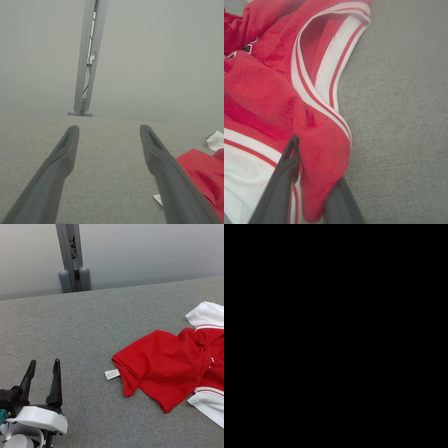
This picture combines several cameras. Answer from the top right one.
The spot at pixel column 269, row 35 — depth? 16.4 centimetres
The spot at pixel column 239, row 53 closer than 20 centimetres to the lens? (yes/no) yes
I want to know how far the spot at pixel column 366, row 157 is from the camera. 11.7 centimetres
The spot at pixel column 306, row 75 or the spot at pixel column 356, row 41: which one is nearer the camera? the spot at pixel column 306, row 75
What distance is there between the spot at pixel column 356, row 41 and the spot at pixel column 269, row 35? 9.7 centimetres
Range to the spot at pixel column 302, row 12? 16.5 centimetres
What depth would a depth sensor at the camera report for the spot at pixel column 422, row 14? 17.7 centimetres
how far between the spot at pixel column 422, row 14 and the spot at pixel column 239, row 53 19.1 centimetres
